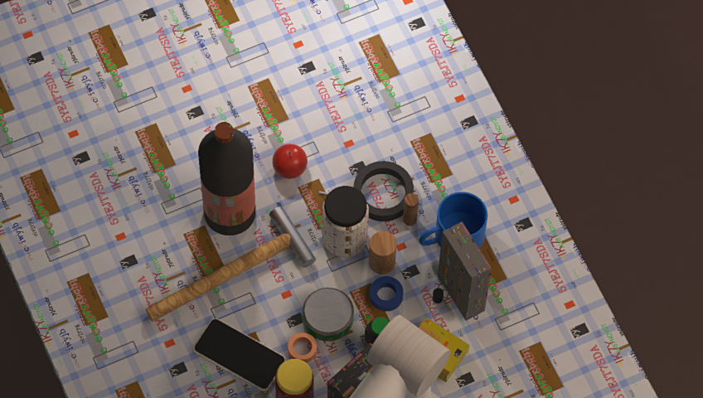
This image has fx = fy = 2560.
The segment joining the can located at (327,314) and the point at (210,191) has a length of 0.28 meters.
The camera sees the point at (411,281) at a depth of 4.26 meters.
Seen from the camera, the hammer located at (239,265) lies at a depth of 4.24 meters.
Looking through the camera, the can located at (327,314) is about 4.20 meters away.
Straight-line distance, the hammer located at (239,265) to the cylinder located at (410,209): 0.30 meters.
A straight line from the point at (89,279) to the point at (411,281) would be 0.54 meters long.
